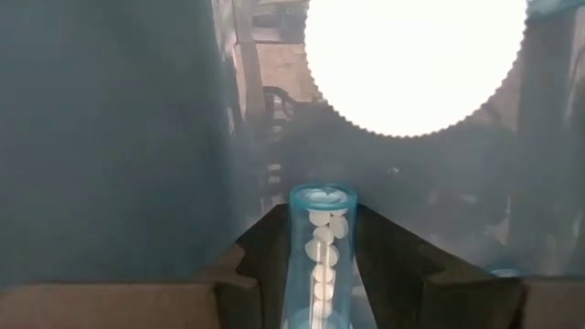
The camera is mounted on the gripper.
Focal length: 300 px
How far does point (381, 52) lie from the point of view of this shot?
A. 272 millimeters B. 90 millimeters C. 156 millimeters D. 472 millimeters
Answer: B
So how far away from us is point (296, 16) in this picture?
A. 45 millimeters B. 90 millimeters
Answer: B
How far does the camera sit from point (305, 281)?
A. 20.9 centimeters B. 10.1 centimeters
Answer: B
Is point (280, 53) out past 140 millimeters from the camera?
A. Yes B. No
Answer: B
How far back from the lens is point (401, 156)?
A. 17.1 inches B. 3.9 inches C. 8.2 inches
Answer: B
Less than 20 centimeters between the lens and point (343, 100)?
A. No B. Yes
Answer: B
